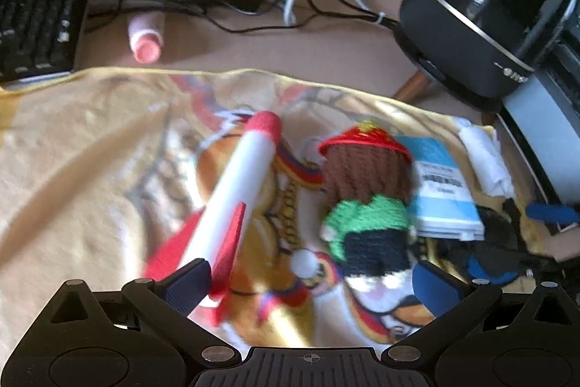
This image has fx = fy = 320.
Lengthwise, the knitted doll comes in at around 13.0 cm.
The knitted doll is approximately 5.7 cm in width.
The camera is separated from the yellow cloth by 19.6 cm.
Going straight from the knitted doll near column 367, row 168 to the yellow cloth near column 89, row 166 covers 20.6 cm.
